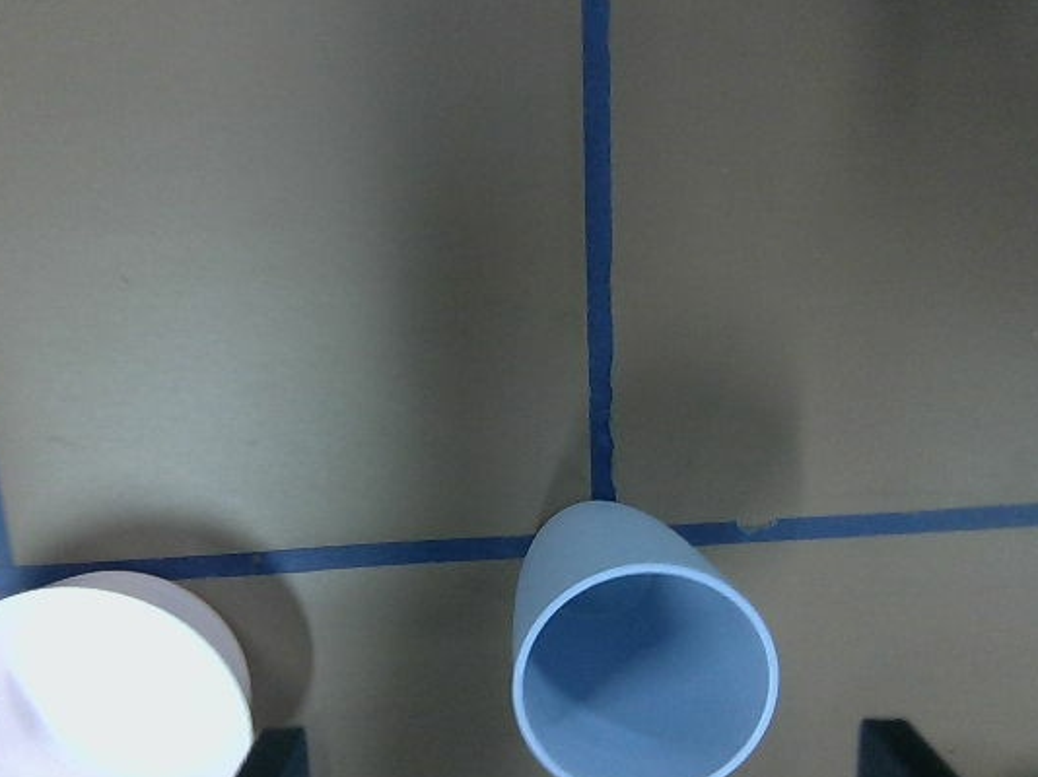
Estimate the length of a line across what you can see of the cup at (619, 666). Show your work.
Actual size: about 7.6 cm
Endpoints: (533, 754), (715, 571)
Size in pixels = sqrt((715 - 533)^2 + (754 - 571)^2) = 258 px
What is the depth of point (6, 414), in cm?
33.9
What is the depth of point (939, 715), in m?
0.390
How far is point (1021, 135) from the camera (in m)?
0.329
